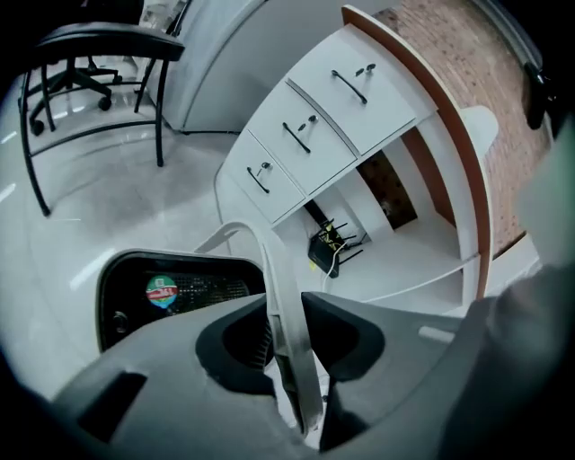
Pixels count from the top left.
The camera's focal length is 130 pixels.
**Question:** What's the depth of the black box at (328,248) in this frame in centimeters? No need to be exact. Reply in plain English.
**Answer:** Along the camera's viewing axis, the black box at (328,248) is 86 cm out.

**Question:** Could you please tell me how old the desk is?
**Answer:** Sorry, the photo can't show its age.

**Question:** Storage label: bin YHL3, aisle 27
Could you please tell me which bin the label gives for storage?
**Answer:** The label gives bin YHL3.

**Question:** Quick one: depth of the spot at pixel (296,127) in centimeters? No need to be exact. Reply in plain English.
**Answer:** The spot at pixel (296,127) has a depth from the camera of 33 cm.

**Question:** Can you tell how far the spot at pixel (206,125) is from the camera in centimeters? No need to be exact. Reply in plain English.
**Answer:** The spot at pixel (206,125) lies at roughly 55 cm from the camera.

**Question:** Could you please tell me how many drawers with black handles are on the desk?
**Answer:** Three drawers

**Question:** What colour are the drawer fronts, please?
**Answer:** White

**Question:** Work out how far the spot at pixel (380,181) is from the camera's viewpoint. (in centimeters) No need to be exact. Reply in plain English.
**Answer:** As far as I can tell, the spot at pixel (380,181) is 76 cm from the camera.

